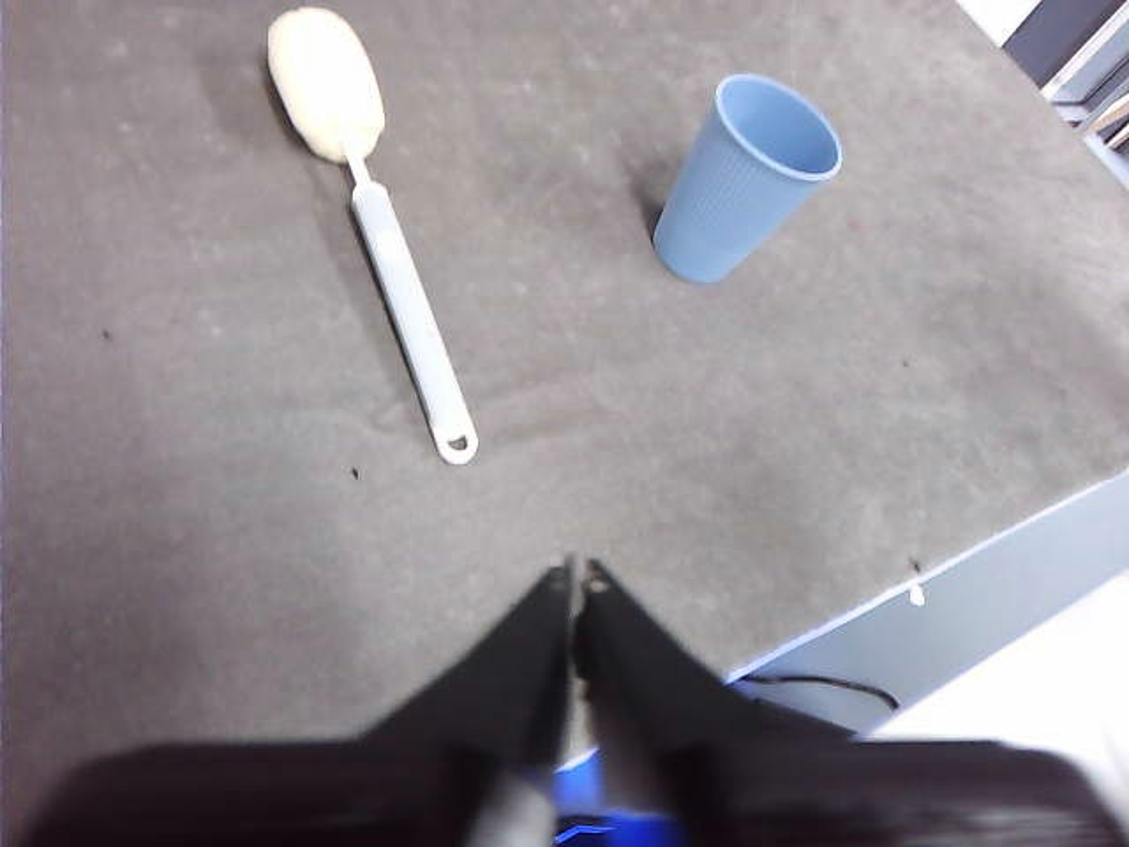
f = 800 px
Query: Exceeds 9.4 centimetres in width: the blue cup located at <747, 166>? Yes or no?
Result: No
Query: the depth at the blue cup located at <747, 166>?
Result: I'd estimate 44.1 centimetres.
